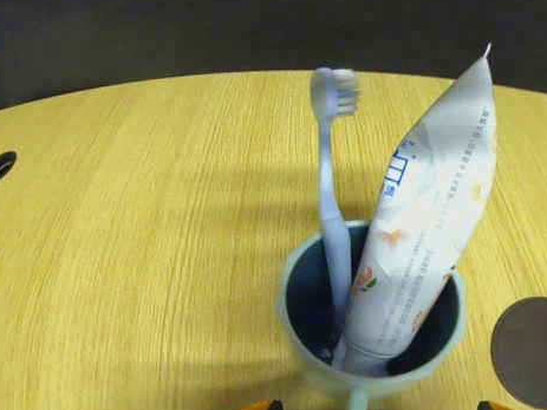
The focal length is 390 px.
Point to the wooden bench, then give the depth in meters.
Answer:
(99, 286), 0.288 meters

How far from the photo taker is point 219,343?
0.249 metres

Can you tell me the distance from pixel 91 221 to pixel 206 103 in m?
0.201

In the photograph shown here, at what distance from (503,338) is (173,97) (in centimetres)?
45.5

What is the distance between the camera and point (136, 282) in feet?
0.942

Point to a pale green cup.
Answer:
[316, 370]

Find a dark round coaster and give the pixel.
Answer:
[545, 353]

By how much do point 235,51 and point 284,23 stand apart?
70mm

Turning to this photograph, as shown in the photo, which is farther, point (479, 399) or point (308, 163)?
point (308, 163)

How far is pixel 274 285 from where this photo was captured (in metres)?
0.276

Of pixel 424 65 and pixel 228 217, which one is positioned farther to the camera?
pixel 424 65

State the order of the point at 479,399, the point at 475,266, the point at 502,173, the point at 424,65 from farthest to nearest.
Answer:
1. the point at 424,65
2. the point at 502,173
3. the point at 475,266
4. the point at 479,399

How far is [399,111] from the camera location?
1.326 feet

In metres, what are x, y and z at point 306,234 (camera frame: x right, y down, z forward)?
(0.027, 0.027, 0.305)

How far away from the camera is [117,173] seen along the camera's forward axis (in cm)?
37.2

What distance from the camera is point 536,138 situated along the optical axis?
0.365m

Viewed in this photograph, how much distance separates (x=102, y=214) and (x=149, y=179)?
0.060 m

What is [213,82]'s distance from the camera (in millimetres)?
460

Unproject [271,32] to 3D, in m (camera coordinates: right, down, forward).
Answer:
(-0.016, -0.224, 0.397)

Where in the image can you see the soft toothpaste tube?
[424, 215]

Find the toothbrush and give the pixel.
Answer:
(336, 247)

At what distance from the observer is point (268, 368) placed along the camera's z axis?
0.234m
